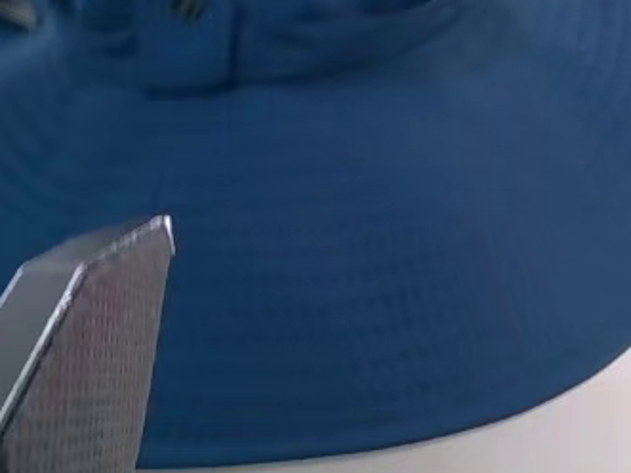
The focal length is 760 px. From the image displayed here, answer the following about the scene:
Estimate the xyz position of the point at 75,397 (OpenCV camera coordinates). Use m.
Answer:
(-0.022, 0.015, 0.071)

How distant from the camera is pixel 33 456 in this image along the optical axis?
64 mm

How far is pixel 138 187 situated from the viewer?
0.575ft

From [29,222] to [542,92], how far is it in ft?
0.429

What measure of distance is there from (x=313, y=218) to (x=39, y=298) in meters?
0.102

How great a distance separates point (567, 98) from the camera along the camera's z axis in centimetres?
19.1

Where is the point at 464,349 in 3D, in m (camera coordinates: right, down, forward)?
(0.031, 0.023, 0.156)

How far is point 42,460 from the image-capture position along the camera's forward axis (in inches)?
2.56

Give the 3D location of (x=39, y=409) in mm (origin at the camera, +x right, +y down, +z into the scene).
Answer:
(-23, 15, 65)

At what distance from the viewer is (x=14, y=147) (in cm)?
18.8

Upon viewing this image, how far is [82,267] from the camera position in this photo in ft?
0.252

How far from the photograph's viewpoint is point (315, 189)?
0.568 feet

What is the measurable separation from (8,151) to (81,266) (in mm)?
125

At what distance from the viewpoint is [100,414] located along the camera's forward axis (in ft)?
0.252

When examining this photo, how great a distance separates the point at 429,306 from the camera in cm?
16.0
